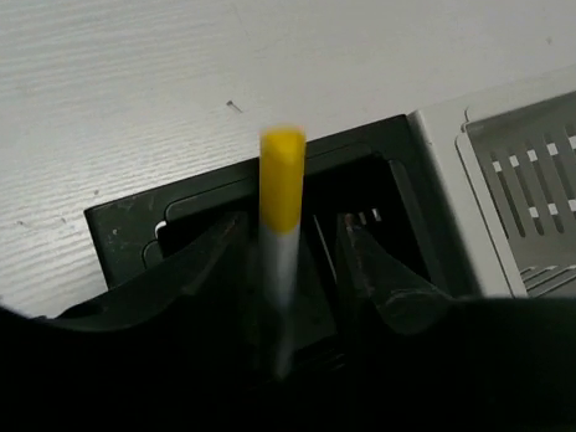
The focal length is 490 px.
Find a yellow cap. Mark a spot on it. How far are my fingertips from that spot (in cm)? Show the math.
Where the fingertips would meet: at (289, 224), depth ≈ 14.9 cm
Yellow cap: at (282, 165), depth ≈ 13.1 cm
Ahead = object depth − fingertip depth = 13.1 − 14.9 = -1.8 cm
Right of the fingertips ≈ -0.1 cm
Down from the fingertips ≈ -1.8 cm
Straight-line distance = √(ahead² + right² + down²) = √((-1.8)² + (-0.1)² + (-1.8)²) = 2.5 cm
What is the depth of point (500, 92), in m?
0.185
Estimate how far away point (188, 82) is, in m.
0.282
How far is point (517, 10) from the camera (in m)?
0.381
